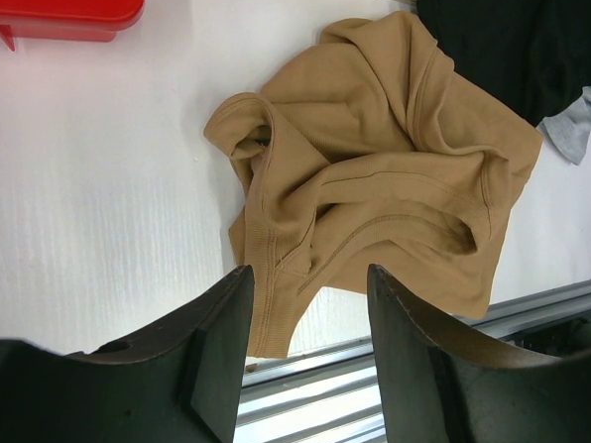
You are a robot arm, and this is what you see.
Distance of the point at (120, 360) from the lens? Tell me briefly.
Answer: It's about 6.0 cm away.
Distance of the point at (446, 157) from the lens? Tell me briefly.
Answer: It's about 32.0 cm away.
Distance of the point at (257, 389) from the lens? Tell me briefly.
Answer: It's about 32.2 cm away.
Distance of the point at (260, 378) from the lens? Tell me briefly.
Answer: It's about 32.2 cm away.
Distance of the point at (530, 286) from the lens? Tell me briefly.
Answer: It's about 44.5 cm away.
